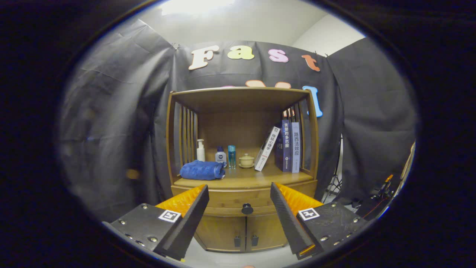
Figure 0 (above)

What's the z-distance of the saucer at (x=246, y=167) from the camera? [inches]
24.1

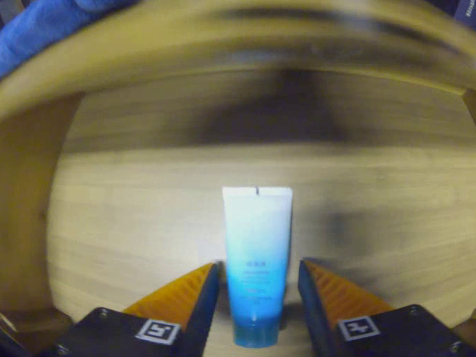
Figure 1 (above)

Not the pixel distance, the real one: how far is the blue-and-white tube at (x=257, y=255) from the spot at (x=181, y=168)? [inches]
4.1

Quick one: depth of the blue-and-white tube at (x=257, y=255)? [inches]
5.3

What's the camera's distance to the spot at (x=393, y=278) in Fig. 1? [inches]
5.4

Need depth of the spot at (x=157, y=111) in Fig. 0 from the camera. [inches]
28.1

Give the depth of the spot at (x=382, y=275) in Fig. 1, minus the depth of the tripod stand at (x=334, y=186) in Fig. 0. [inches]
-33.4

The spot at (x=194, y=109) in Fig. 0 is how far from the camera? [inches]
23.9

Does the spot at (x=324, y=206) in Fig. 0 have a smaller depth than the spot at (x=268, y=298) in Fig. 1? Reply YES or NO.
YES

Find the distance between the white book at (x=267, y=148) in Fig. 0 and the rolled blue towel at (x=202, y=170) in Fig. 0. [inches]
12.2

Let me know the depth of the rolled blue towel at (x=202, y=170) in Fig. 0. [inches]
17.1

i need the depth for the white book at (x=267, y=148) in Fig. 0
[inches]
22.1

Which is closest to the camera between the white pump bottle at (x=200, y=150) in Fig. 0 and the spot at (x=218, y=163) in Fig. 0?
spot at (x=218, y=163) in Fig. 0

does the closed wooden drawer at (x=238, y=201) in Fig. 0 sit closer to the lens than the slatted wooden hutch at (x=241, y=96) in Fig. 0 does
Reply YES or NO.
YES

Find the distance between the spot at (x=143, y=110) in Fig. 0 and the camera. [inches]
23.3

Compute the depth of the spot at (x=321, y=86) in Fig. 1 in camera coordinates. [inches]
8.1

